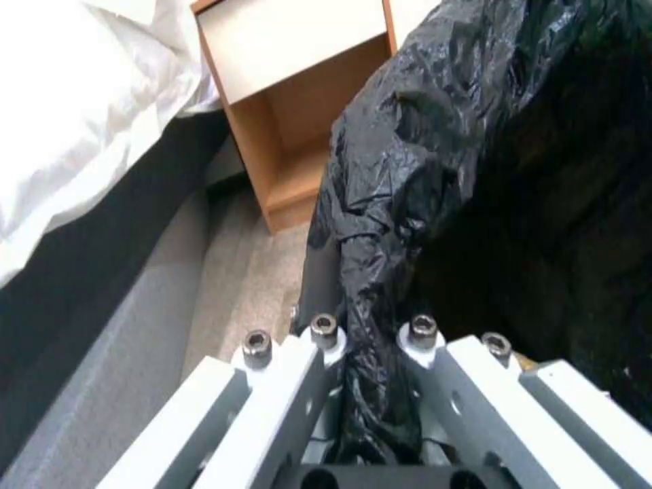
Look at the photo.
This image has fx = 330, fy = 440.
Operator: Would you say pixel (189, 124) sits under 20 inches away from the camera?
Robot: No.
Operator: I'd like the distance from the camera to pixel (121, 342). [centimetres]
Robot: The depth is 46.3 centimetres.
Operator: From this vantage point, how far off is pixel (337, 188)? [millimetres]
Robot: Roughly 125 millimetres.
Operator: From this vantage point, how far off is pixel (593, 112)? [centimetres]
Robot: It's 15.5 centimetres away.
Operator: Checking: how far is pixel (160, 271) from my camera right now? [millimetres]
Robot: About 616 millimetres.
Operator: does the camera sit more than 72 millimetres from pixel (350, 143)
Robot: Yes.
